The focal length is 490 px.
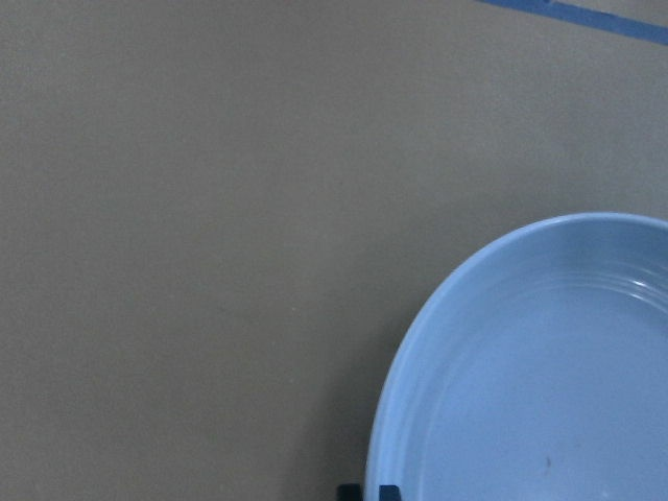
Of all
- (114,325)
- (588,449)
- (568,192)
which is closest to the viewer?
(114,325)

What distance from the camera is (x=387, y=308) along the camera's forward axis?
0.185 metres

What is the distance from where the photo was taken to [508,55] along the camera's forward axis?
217mm

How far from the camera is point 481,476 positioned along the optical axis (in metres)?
0.176

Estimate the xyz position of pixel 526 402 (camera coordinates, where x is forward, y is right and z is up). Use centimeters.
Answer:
(18.6, 7.4, -5.7)

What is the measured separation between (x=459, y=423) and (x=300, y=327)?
0.068 meters

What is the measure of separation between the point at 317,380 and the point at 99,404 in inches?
2.89

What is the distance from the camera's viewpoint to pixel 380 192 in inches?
7.61

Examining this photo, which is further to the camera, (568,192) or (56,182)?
(568,192)

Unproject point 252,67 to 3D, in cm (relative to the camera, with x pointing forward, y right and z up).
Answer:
(19.2, -3.3, 7.4)

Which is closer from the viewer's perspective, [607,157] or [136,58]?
[136,58]

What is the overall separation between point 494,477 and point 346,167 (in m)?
0.129

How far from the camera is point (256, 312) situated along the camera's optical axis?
0.576ft

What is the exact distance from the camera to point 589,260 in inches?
7.57

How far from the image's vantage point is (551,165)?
21.1 centimetres

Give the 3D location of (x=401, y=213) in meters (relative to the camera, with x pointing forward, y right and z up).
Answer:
(0.193, 0.027, 0.016)

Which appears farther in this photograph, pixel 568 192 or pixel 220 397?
pixel 568 192

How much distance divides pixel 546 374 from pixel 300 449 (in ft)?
0.327

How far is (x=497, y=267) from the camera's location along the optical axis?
180 mm

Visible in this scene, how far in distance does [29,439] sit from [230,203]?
102mm

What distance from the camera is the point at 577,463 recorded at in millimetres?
184

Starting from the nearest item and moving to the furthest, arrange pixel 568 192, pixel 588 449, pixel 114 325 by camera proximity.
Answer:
pixel 114 325
pixel 588 449
pixel 568 192

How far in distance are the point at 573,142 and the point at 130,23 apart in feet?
0.625
